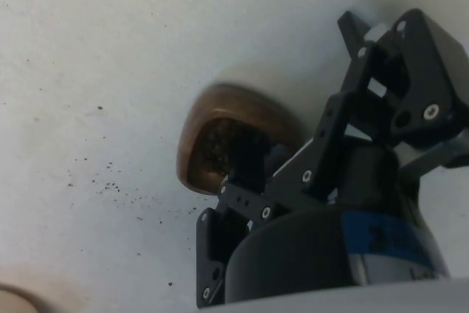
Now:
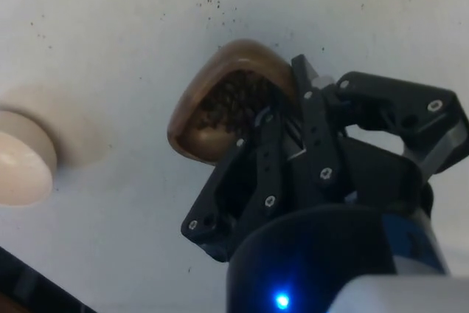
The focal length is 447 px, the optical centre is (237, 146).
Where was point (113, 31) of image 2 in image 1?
[34, 222]
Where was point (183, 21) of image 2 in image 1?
[93, 205]
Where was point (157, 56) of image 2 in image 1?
[85, 233]
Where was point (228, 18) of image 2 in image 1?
[134, 197]
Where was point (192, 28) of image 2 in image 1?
[105, 209]
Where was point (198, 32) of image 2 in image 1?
[112, 211]
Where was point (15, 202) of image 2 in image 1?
out of view
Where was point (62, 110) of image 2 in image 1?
[28, 280]
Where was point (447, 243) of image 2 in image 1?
out of view
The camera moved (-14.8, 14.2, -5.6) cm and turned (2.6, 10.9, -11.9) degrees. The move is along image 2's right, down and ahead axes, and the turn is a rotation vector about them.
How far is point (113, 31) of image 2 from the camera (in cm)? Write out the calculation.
Match in image 1: (34, 222)
Lens distortion: small
Without the rotation = (34, 222) rotated by (-2.6, -10.9, 11.9) degrees = (-97, 195)
Disparity in x = -97 − 113 = -210 px
Pixels from centre = -97 − 237 = -334 px
Depth = (focal length × move right − pixels from centre × move ahead) / disparity = (447 × (-14.8) − (-334) × (-5.6)) / (-210) = (-6615.6 − 1870.4) / (-210) = -8486 / (-210) = 40.4 cm
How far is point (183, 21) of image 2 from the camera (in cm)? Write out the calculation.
Match in image 1: (93, 205)
Lens distortion: small
Without the rotation = (93, 205) rotated by (-2.6, -10.9, 11.9) degrees = (-21, 188)
Disparity in x = -21 − 183 = -204 px
Pixels from centre = -21 − 237 = -258 px
Depth = (focal length × move right − pixels from centre × move ahead) / disparity = (447 × (-14.8) − (-258) × (-5.6)) / (-204) = (-6615.6 − 1444.8) / (-204) = -8060.4 / (-204) = 39.5 cm
